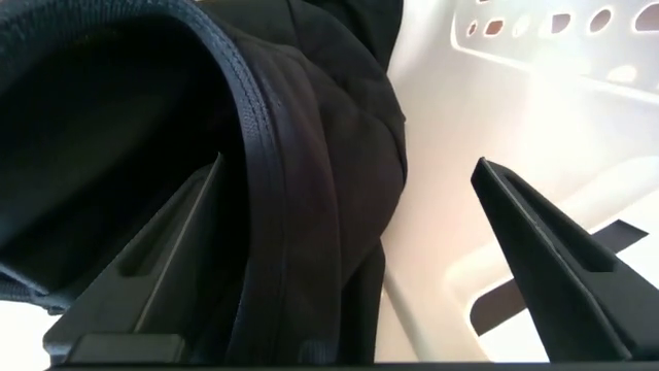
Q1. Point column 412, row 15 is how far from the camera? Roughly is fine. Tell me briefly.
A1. 36cm.

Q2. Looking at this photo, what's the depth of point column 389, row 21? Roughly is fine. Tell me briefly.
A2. It's roughly 36cm from the lens.

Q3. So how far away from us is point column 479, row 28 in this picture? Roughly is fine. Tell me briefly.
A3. I'd estimate 32cm.

